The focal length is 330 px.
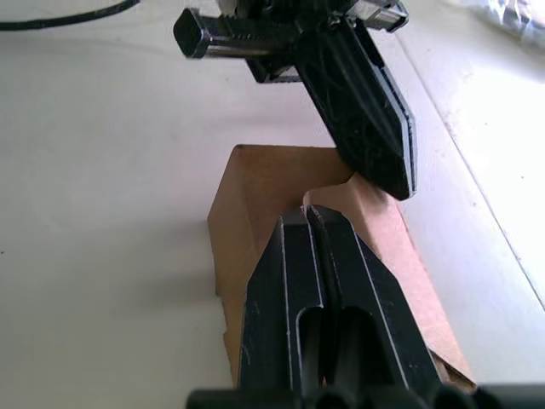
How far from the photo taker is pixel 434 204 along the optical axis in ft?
0.753

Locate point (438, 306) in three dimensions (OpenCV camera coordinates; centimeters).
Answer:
(5.7, 3.6, 11.3)

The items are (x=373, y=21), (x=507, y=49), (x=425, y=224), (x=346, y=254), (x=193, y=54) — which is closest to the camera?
(x=346, y=254)

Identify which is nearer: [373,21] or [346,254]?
[346,254]

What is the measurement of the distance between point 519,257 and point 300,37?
0.216 m

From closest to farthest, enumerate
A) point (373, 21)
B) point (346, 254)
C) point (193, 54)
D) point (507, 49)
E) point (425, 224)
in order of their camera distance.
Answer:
point (346, 254), point (193, 54), point (373, 21), point (425, 224), point (507, 49)

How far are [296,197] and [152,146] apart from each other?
9.8 centimetres

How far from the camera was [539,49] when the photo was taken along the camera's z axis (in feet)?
1.275

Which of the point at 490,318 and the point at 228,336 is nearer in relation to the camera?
the point at 228,336

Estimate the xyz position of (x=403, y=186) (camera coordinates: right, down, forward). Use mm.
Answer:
(49, -6, 125)

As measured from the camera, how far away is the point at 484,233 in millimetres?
231

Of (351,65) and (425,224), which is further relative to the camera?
(425,224)

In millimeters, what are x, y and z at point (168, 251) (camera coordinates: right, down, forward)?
(-49, 23, 157)

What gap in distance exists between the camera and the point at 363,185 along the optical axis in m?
0.129

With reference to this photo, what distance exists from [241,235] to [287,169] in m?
0.030

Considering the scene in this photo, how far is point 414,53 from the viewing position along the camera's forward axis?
0.311 meters

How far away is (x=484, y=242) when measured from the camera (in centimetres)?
22.7

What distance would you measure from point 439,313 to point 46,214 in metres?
0.165

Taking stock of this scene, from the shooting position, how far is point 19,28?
0.610 feet

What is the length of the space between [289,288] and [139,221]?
0.118m

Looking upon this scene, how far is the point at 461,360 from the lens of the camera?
10.4 cm

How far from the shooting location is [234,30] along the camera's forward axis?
11.6cm

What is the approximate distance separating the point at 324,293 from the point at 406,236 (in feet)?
0.246
